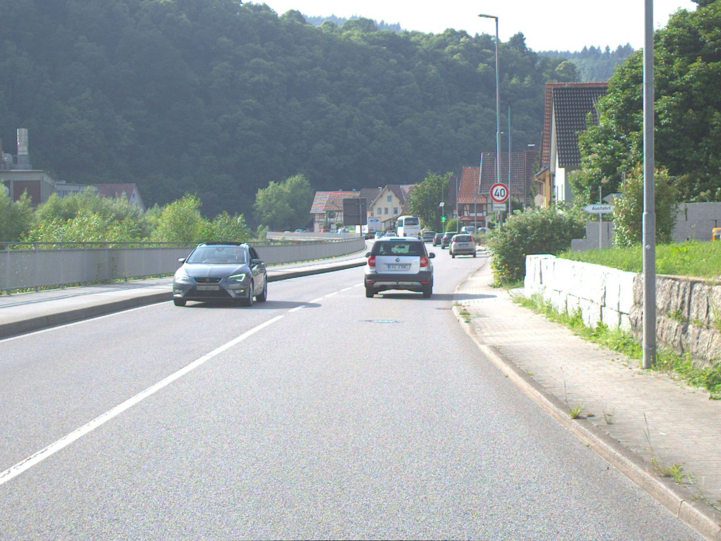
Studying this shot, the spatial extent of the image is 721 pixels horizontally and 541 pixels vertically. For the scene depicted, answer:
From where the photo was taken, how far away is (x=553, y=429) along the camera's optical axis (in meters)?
12.8

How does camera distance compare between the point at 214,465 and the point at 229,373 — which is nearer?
the point at 214,465

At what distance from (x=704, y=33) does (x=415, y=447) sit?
127 ft

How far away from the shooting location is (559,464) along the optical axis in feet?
35.8

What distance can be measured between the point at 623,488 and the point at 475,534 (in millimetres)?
1964

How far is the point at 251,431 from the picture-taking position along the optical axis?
41.0 feet

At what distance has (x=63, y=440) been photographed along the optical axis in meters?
11.8

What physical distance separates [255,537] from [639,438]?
426 centimetres

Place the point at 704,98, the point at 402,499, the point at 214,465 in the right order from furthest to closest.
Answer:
the point at 704,98 > the point at 214,465 > the point at 402,499

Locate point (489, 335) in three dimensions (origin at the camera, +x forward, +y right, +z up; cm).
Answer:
(2505, 210, -105)

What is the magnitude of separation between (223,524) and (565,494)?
226cm

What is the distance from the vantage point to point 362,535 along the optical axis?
811cm

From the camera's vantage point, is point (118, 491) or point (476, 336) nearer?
point (118, 491)

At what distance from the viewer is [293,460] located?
35.6 feet

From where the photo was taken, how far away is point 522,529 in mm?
8386

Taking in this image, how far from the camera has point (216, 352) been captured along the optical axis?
67.4 feet

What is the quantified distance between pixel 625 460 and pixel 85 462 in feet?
12.1

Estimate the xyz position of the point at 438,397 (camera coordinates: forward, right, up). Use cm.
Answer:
(1542, 78, -126)

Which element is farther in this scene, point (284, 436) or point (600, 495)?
point (284, 436)

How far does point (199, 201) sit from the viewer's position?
59488mm

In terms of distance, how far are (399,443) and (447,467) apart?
1.20 metres

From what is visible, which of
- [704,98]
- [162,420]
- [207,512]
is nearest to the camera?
[207,512]

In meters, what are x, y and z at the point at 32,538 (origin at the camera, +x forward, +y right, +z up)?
(7.87, -1.68, -1.36)
